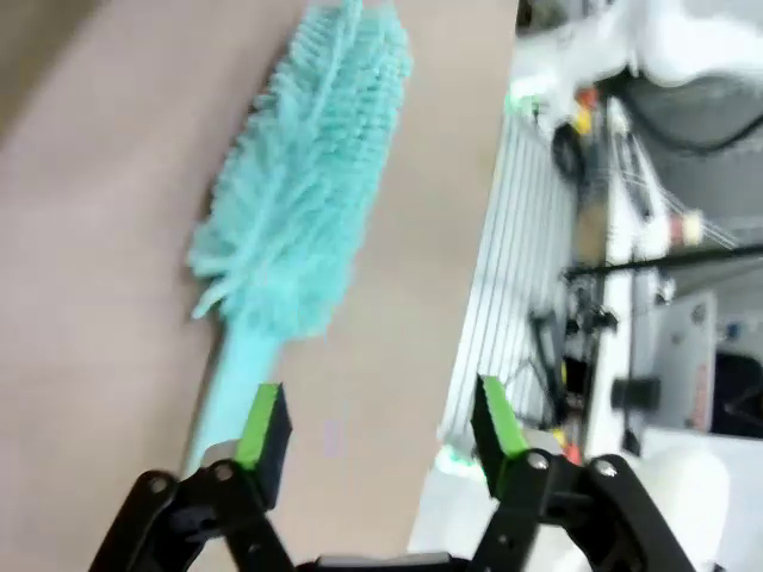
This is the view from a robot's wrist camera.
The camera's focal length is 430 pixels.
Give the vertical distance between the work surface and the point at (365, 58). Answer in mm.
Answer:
41
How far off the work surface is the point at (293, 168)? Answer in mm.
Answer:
19
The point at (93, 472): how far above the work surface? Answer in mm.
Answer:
0
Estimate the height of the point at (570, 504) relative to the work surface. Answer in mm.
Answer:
230
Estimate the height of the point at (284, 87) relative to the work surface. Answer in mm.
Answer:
20
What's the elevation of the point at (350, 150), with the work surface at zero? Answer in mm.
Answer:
29
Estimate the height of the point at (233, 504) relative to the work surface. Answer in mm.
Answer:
182
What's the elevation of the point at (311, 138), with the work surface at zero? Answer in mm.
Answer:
23
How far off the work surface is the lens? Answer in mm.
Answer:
270
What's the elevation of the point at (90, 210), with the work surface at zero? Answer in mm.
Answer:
0
